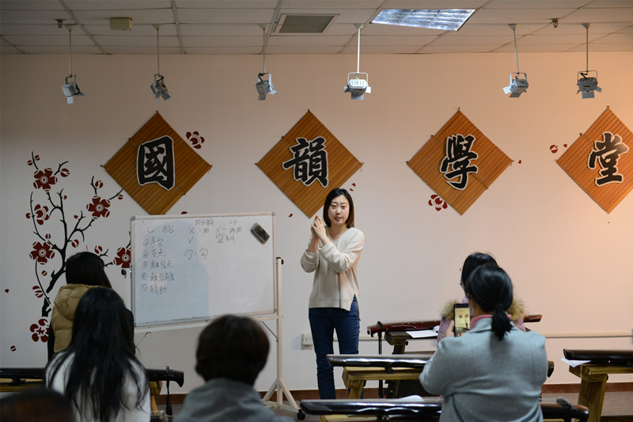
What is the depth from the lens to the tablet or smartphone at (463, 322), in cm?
515.0
